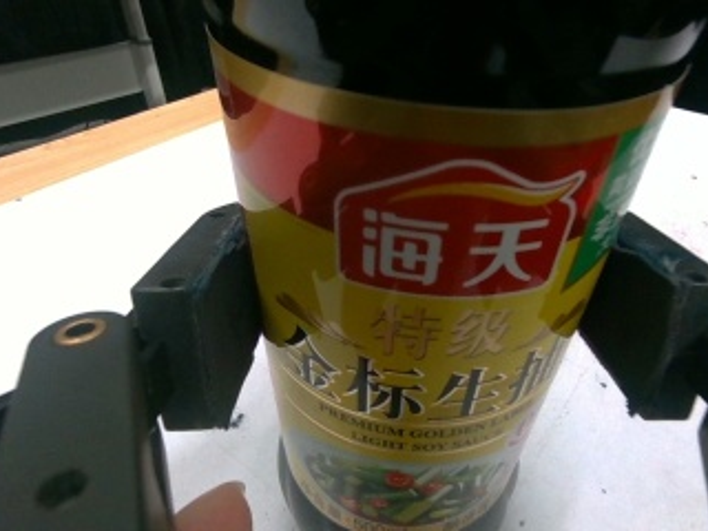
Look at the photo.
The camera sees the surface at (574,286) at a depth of 0.062 metres.
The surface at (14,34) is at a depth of 1.351 metres.
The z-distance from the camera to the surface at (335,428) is 0.078 metres.
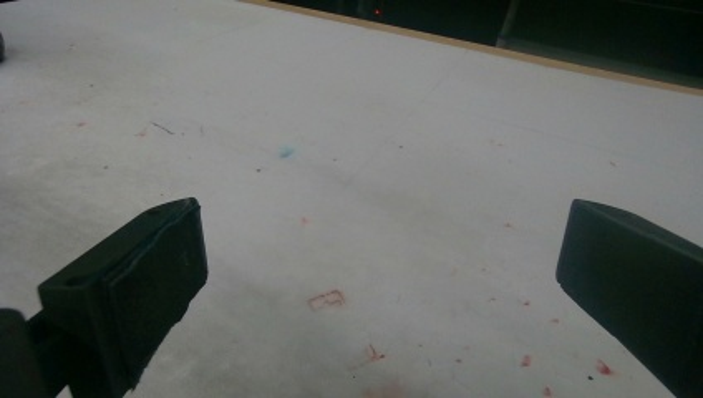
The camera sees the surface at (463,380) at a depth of 0.121 metres.
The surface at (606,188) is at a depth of 0.211 metres.
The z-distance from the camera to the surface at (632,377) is 0.125 metres.
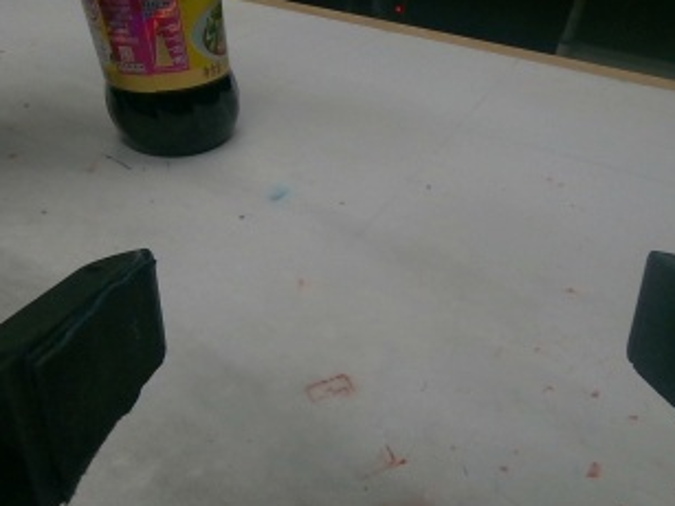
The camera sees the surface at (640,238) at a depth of 0.204 metres.
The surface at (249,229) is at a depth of 0.202 metres.
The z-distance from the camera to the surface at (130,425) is 0.133 metres.
